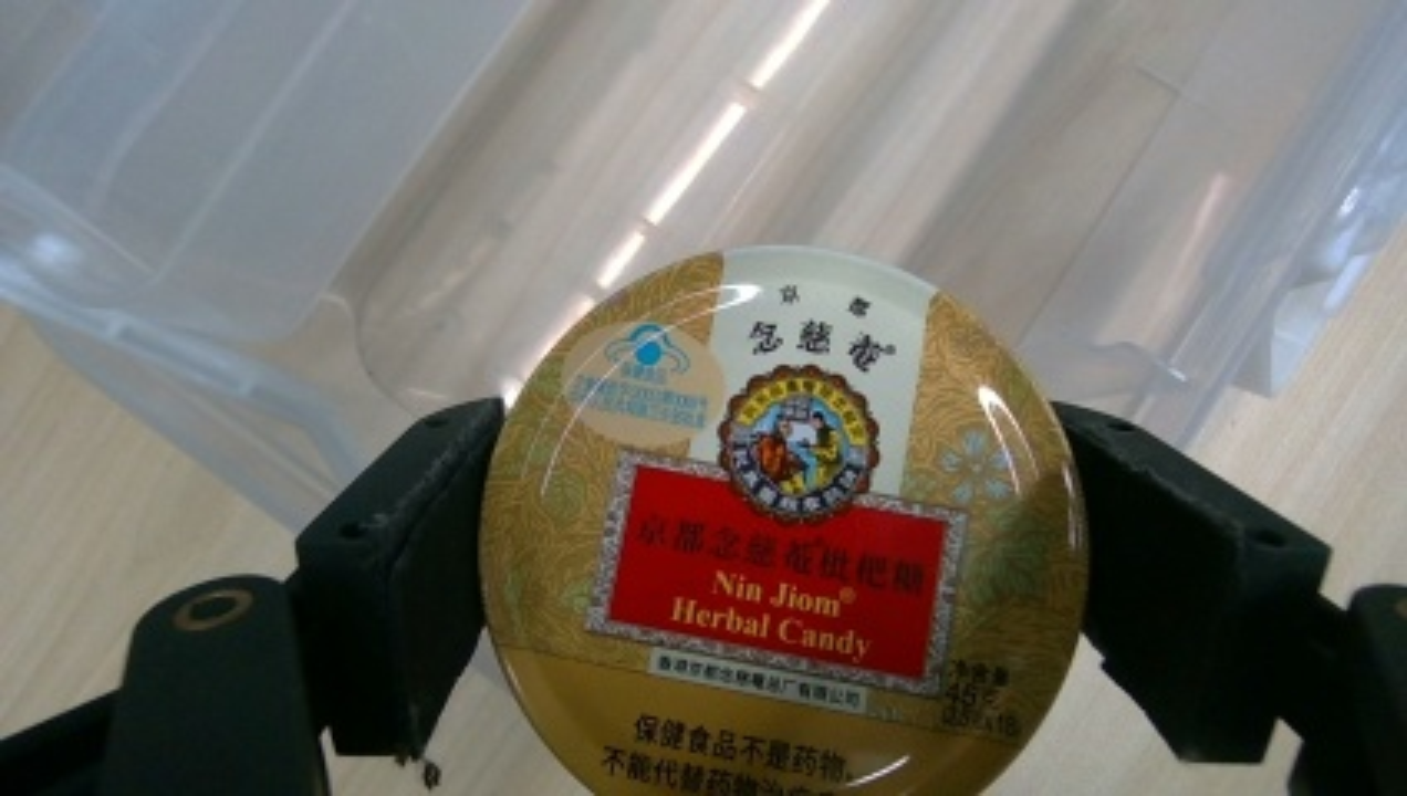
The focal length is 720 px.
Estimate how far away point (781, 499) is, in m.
0.08
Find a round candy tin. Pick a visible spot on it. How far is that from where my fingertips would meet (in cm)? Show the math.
Where the fingertips would meet: at (765, 446), depth ≈ 11.4 cm
Round candy tin: at (784, 525), depth ≈ 7.7 cm
Ahead = object depth - fingertip depth = 7.7 - 11.4 = -3.7 cm
Right of the fingertips ≈ -0.1 cm
Down from the fingertips ≈ 0.6 cm
Total distance = √(ahead² + right² + down²) = √((-3.7)² + (-0.1)² + 0.6²) = 3.7 cm
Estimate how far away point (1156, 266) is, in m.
0.21
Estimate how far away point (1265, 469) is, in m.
0.21
